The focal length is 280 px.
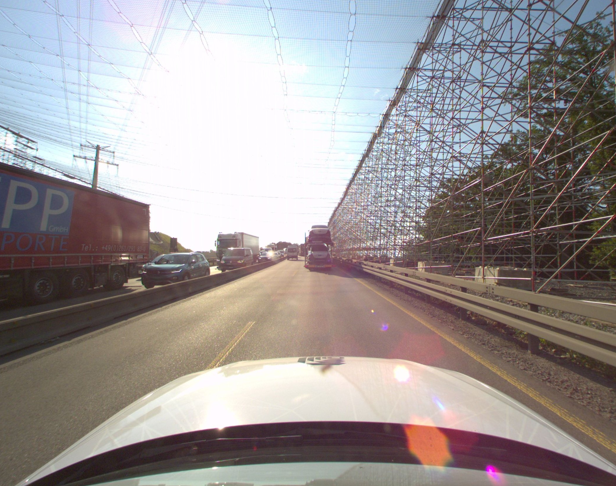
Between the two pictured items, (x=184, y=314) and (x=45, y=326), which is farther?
(x=184, y=314)

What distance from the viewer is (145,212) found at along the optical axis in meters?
14.4

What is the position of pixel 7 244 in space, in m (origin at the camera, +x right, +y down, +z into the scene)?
(-8.12, 0.04, 8.02)

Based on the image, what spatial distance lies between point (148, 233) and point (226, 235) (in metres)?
17.8

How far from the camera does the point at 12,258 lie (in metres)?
8.14

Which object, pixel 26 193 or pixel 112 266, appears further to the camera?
pixel 112 266

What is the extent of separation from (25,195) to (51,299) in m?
3.22

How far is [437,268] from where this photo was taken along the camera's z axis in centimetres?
1879

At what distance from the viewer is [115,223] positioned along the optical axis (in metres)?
12.3

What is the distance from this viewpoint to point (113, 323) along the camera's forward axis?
6.40 metres

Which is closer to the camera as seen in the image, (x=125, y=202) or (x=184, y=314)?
(x=184, y=314)

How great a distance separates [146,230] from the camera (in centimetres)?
1453

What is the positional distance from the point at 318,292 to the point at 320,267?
11961 millimetres

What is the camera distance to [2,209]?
26.2ft

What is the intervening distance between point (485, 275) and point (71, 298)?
644 inches

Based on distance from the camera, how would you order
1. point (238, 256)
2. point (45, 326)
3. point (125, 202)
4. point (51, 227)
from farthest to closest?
1. point (238, 256)
2. point (125, 202)
3. point (51, 227)
4. point (45, 326)

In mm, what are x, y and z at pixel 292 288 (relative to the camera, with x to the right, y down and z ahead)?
(-606, 1865, 11693)

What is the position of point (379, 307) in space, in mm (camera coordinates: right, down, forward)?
(1924, 1699, 7457)

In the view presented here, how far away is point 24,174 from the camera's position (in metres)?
8.44

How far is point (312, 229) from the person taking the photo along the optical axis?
23.0 m

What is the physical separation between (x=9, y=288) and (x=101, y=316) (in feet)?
12.0

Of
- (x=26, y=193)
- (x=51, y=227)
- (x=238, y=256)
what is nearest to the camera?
(x=26, y=193)

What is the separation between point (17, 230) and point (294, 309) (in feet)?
26.6
